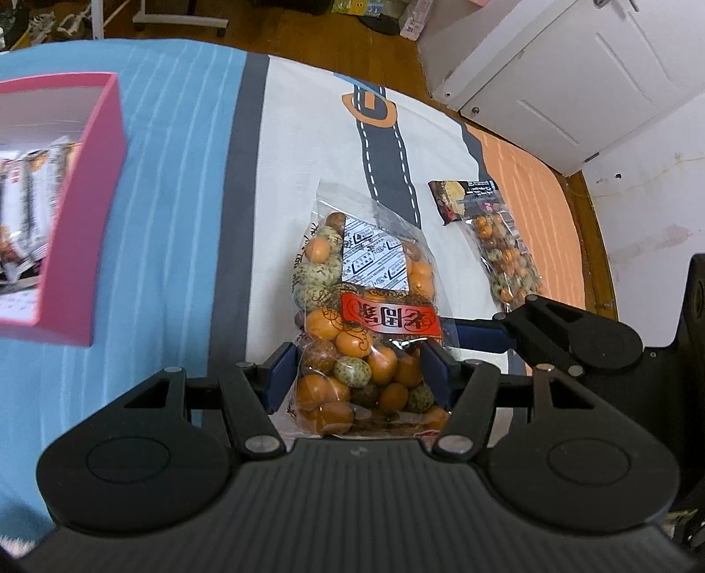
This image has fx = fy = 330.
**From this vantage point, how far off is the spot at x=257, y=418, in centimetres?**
7.0 centimetres

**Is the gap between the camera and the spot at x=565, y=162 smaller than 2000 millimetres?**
Yep

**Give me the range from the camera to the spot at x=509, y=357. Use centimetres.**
35.9 centimetres

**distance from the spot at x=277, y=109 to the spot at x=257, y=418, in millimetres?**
369 millimetres

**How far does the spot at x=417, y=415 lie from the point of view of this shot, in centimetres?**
14.6 centimetres

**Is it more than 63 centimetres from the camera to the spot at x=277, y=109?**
Nope

